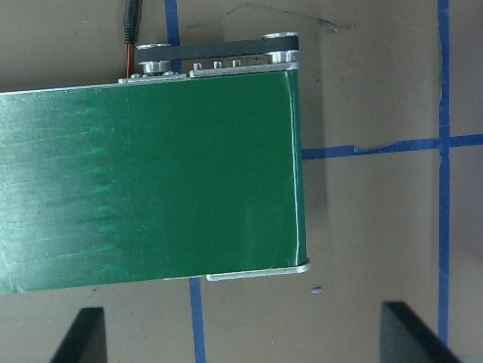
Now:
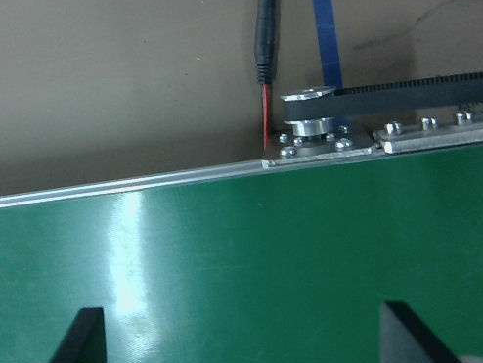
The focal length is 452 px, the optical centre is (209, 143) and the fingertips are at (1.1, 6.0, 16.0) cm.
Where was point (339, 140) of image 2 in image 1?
[167, 71]
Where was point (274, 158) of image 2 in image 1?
[126, 77]
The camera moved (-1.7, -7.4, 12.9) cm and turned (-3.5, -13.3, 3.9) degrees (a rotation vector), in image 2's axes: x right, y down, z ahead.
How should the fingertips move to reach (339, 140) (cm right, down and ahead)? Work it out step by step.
Same point in image 1: (167, 71)
Lens distortion: small
Corrected for the turn = (167, 71) rotated by (3.5, 13.3, -3.9) degrees = (267, 41)
Disparity in y = 41 - 140 = -99 px
Pixels from centre = 41 - 143 = -102 px
Depth = (focal length · move down - pixels from centre · move ahead) / disparity = (452 · (-7.4) - (-102) · 12.9) / (-99) = (-3344.8 - (-1315.8)) / (-99) = -2029 / (-99) = 20.5 cm
Right of the camera = (x - centre x) · depth / focal length = (339 - 209) · 20.5 / 452 = 5.9 cm
Down from the camera = (y - centre y) · depth / focal length = (140 - 143) · 20.5 / 452 = -0.1 cm
Offset = (right, down, depth) - fingertips = (5.9, -0.1, 20.5) - (1.1, 6.0, 16.0) = (4.8, -6.1, 4.5) cm
Between the fingers? no
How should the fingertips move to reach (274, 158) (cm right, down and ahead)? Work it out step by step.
Same point in image 1: (126, 77)
Lens distortion: small
Corrected for the turn = (126, 77) rotated by (3.5, 13.3, -3.9) degrees = (226, 52)
Disparity in y = 52 - 158 = -106 px
Pixels from centre = 52 - 143 = -91 px
Depth = (focal length · move down - pixels from centre · move ahead) / disparity = (452 · (-7.4) - (-91) · 12.9) / (-106) = (-3344.8 - (-1173.9)) / (-106) = -2170.9 / (-106) = 20.5 cm
Right of the camera = (x - centre x) · depth / focal length = (274 - 209) · 20.5 / 452 = 2.9 cm
Down from the camera = (y - centre y) · depth / focal length = (158 - 143) · 20.5 / 452 = 0.7 cm
Offset = (right, down, depth) - fingertips = (2.9, 0.7, 20.5) - (1.1, 6.0, 16.0) = (1.8, -5.3, 4.5) cm
Between the fingers? no
